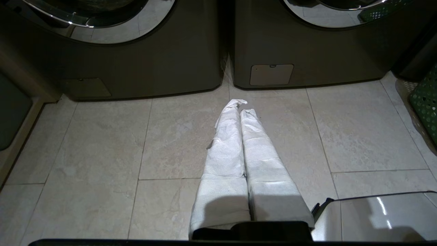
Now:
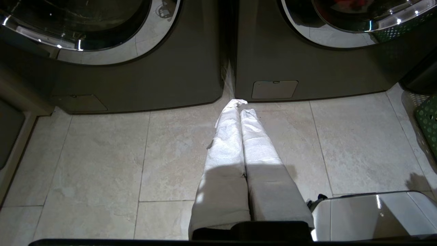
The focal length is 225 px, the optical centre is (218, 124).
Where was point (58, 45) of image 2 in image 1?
[70, 22]
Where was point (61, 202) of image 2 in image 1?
[62, 180]
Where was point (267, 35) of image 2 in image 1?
[262, 14]
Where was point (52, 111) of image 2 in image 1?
[58, 99]
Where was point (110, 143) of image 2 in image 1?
[112, 126]
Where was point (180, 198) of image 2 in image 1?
[179, 176]
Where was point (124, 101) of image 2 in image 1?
[127, 86]
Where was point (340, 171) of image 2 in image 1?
[337, 151]
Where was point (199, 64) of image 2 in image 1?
[199, 45]
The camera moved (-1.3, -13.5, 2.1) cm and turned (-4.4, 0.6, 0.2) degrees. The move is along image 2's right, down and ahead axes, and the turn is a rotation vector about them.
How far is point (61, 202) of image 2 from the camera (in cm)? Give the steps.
Match in image 1: (62, 180)
Lens distortion: small
Without the rotation = (62, 180) rotated by (4.4, -0.6, -0.2) degrees = (61, 163)
Disparity in y = 163 − 202 = -39 px
Pixels from centre = 163 − 124 = 39 px
Depth = (focal length × move down − pixels from centre × move ahead) / disparity = (225 × (-13.5) − 39 × 2.1) / (-39) = (-3037.5 − 81.9) / (-39) = -3119.4 / (-39) = 80.0 cm
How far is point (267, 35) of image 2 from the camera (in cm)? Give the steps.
Match in image 1: (262, 14)
Lens distortion: small
Without the rotation = (262, 14) rotated by (4.4, -0.6, -0.2) degrees = (261, -8)
Disparity in y = -8 − 35 = -43 px
Pixels from centre = -8 − 124 = -132 px
Depth = (focal length × move down − pixels from centre × move ahead) / disparity = (225 × (-13.5) − (-132) × 2.1) / (-43) = (-3037.5 − (-277.2)) / (-43) = -2760.3 / (-43) = 64.2 cm
